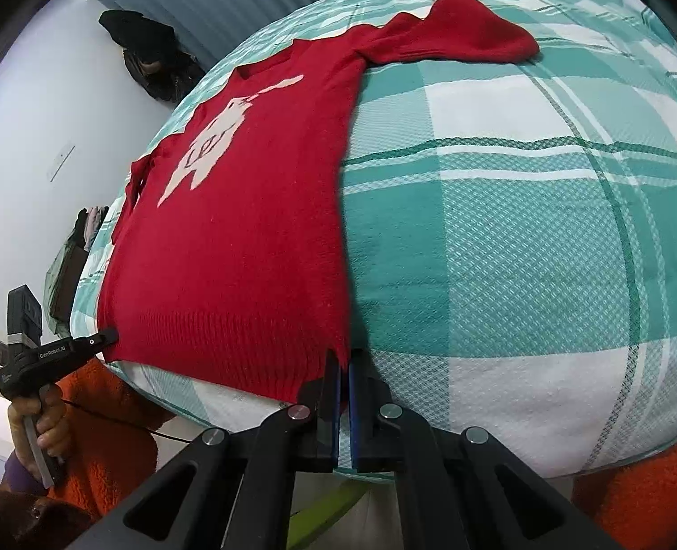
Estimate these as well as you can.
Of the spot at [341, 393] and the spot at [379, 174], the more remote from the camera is the spot at [379, 174].
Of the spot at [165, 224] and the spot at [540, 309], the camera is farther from the spot at [165, 224].
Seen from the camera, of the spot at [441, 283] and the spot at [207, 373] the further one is the spot at [207, 373].
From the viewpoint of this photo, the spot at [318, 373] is 10.2 cm away.
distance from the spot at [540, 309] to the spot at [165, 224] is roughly 26.2 cm
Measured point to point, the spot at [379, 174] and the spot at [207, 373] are 14.1 cm apart.
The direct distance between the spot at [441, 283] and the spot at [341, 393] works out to 5.2 cm.
